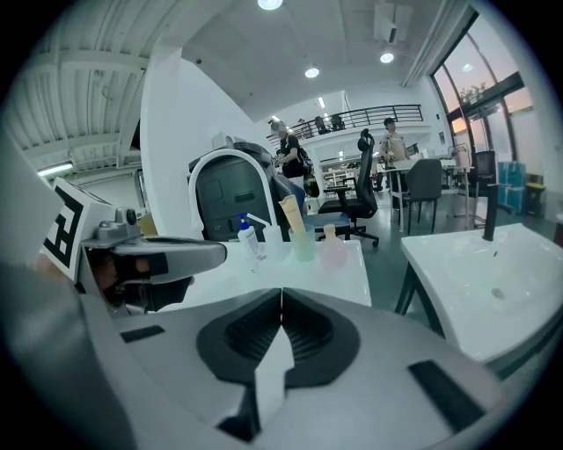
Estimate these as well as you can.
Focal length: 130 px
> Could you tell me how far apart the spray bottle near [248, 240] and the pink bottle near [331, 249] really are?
257 mm
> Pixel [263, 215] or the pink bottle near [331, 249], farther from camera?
Pixel [263, 215]
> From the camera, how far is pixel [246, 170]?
710 mm
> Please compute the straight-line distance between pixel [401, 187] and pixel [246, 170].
1639 mm
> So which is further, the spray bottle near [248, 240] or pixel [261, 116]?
Pixel [261, 116]
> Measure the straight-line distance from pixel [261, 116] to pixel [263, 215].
5891 mm
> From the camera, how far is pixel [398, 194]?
1202 mm
